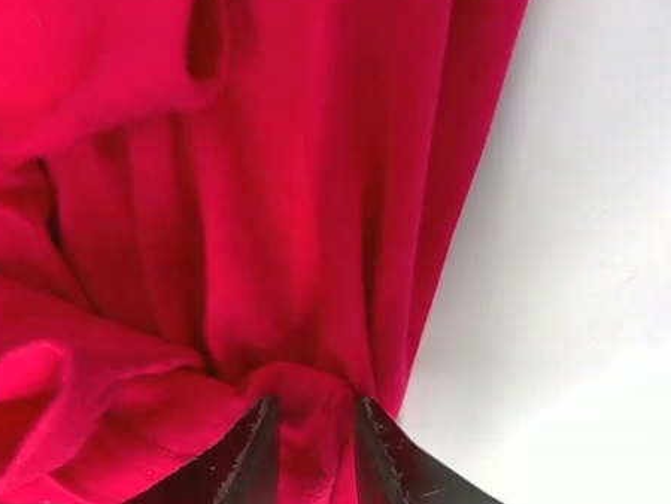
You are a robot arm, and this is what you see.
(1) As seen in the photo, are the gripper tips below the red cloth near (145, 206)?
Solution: Yes.
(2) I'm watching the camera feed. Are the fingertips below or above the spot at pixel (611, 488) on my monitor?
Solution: In the picture, the fingertips are above the spot at pixel (611, 488).
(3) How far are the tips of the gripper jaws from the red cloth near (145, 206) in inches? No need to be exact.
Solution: The red cloth lies roughly 3 inches from the fingertips.
